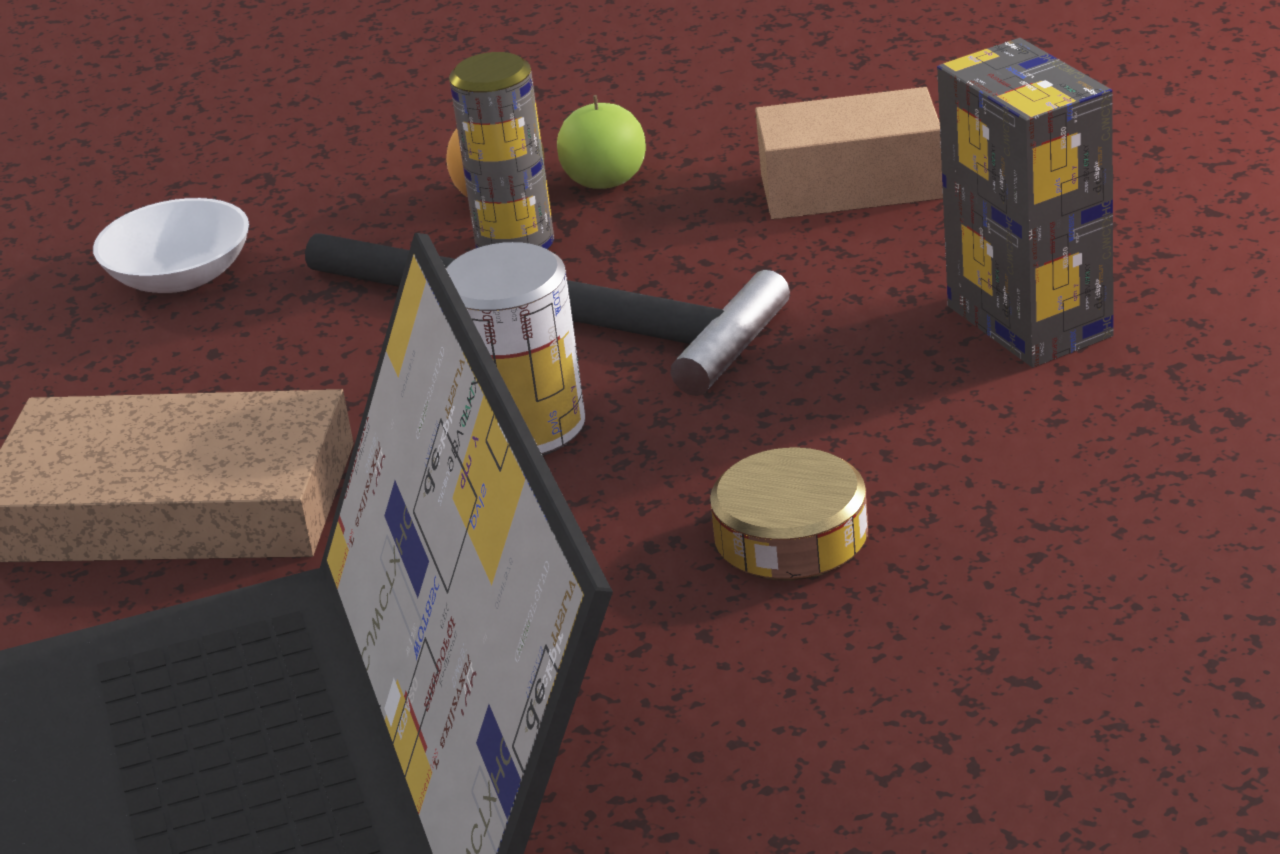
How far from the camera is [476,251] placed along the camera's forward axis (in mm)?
1535

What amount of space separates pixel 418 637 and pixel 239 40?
93.0 centimetres

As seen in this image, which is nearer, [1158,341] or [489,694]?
[489,694]

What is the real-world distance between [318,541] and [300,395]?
10.4cm

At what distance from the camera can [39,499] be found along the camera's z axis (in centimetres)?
148.9

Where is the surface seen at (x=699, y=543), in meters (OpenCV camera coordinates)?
(0.033, 0.065, 1.457)

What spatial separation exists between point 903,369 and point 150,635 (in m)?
0.480

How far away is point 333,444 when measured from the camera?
1.532 m

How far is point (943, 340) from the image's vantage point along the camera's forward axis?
5.276 ft

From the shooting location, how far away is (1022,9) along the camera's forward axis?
1.993 meters

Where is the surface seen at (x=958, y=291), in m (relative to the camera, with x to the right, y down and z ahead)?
(0.197, -0.084, 1.621)

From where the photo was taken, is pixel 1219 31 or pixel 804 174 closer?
pixel 804 174

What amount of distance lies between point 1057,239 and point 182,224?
0.623m

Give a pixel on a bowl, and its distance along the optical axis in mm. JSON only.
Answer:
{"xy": [172, 244], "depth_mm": 1802}

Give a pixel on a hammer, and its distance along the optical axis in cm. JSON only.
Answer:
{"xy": [607, 307], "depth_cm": 164.3}

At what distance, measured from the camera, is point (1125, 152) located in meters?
1.786

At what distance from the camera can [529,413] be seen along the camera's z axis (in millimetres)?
1524

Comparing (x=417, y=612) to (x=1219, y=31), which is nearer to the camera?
(x=417, y=612)

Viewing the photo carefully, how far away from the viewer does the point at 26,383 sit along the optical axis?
1678 millimetres
